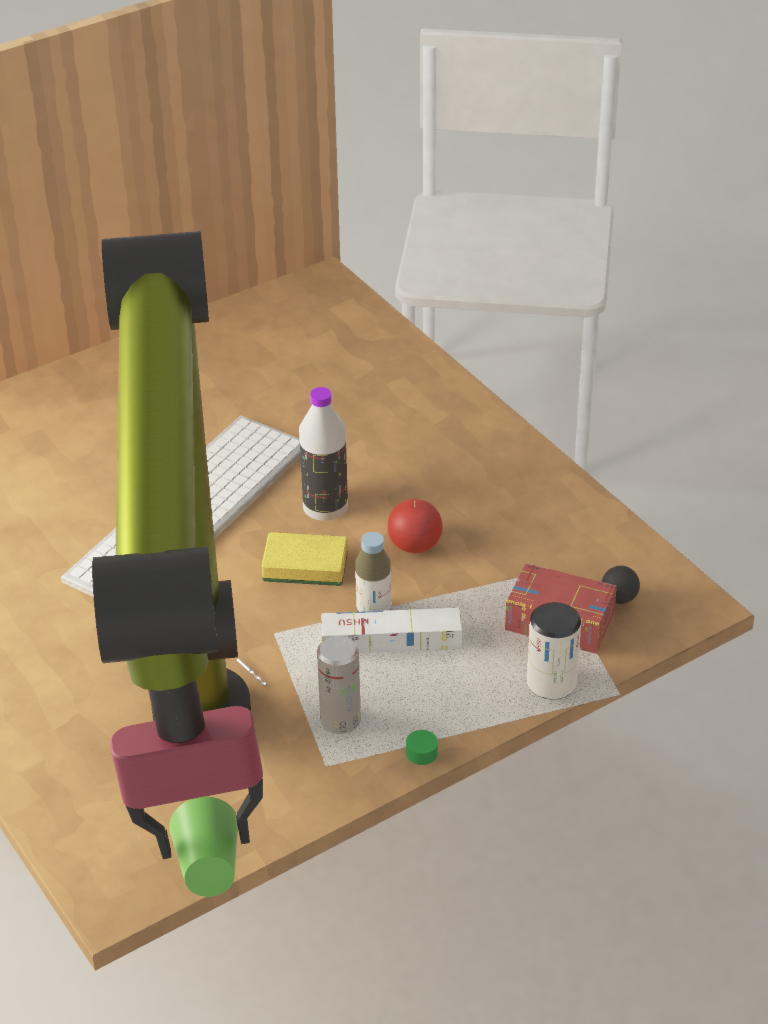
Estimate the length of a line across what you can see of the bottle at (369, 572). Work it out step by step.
True size ~ 4.6 cm
Edge pixels: (356, 572), (390, 572)
Size in pixels = 390 - 356 = 34 px
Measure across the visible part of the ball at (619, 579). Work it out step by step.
True size ~ 5.2 cm
Edge pixels: (612, 567), (632, 599)
Size in pixels = sqrt((632 - 612)**2 + (599 - 567)**2) = 38 px
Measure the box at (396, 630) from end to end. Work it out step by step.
True size ~ 18.8 cm
Edge pixels: (322, 633), (461, 628)
Size in pixels = sqrt((461 - 322)**2 + (633 - 628)**2) = 139 px
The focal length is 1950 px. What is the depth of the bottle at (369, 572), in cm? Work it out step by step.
Distance from the camera = focal length * true size / size in pixels = 1950 * 4.6 / 34 = 263.8 cm
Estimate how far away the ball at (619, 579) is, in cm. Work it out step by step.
Distance from the camera = focal length * true size / size in pixels = 1950 * 5.2 / 38 = 266.8 cm
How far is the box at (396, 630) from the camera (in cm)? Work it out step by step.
Distance from the camera = focal length * true size / size in pixels = 1950 * 18.8 / 139 = 263.7 cm
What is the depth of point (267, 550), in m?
2.767
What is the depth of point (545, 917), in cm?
341.0
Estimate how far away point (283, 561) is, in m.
2.749
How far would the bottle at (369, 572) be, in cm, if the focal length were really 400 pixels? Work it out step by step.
Distance from the camera = focal length * true size / size in pixels = 400 * 4.6 / 34 = 54.1 cm
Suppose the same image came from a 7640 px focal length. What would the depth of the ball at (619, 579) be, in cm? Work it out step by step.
Distance from the camera = focal length * true size / size in pixels = 7640 * 5.2 / 38 = 1045.5 cm
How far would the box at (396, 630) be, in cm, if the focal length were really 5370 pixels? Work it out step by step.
Distance from the camera = focal length * true size / size in pixels = 5370 * 18.8 / 139 = 726.3 cm
